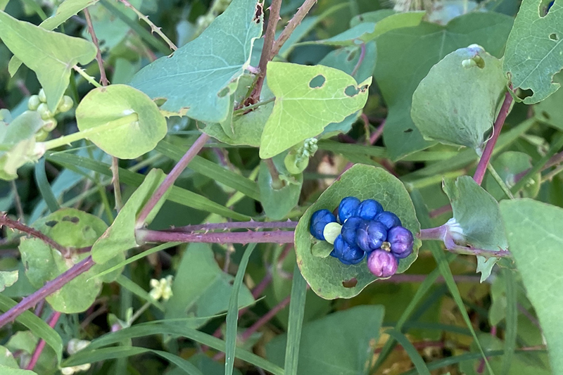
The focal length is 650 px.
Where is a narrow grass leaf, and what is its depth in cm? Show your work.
Position in the image: (295, 322)
Edge pixels: (291, 374), (296, 264)
Span in pixels = √((296 - 291)² + (374 - 264)²) = 110 px
True span ≈ 2.8 cm
Distance from the camera = focal length × true span / span in pixels = 650 × 2.8 / 110 = 16.5 cm
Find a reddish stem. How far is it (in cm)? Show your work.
Position in the image: (216, 236)
Edge pixels: (136, 235), (292, 238)
Span in pixels = √((292 - 136)² + (238 - 235)²) = 156 px
True span ≈ 3.6 cm
Distance from the camera = focal length × true span / span in pixels = 650 × 3.6 / 156 = 15.0 cm
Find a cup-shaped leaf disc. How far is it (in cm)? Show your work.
Position in the image: (331, 267)
Edge pixels: (314, 291), (389, 173)
Span in pixels = √((389 - 314)² + (291 - 173)²) = 140 px
True span ≈ 3.2 cm
Distance from the camera = focal length × true span / span in pixels = 650 × 3.2 / 140 = 14.9 cm
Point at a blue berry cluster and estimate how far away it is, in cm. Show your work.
Position in the image: (364, 235)
Edge pixels: (313, 213), (409, 254)
Span in pixels = √((409 - 313)² + (254 - 213)²) = 104 px
True span ≈ 2.2 cm
Distance from the camera = focal length × true span / span in pixels = 650 × 2.2 / 104 = 13.8 cm
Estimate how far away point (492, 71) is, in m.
0.155
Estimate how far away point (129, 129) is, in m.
0.142
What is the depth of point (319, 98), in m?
0.135
